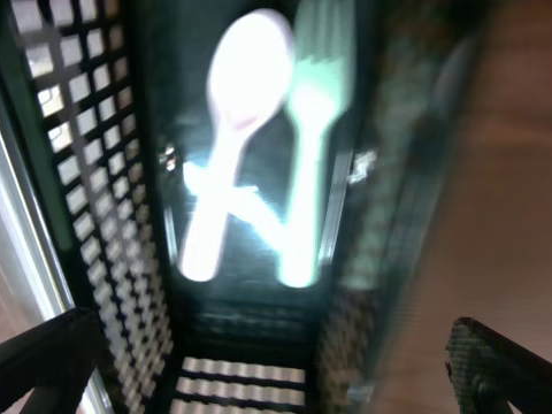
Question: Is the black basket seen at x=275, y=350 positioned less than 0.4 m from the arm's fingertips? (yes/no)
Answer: Yes

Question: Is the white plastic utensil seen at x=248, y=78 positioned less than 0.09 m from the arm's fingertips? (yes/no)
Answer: No

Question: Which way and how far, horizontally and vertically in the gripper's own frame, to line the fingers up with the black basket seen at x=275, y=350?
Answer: Right by 0.003 m and down by 0.139 m

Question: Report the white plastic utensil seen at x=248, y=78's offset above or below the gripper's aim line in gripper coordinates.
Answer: Up by 0.053 m

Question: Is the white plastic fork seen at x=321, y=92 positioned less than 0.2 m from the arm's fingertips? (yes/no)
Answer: Yes

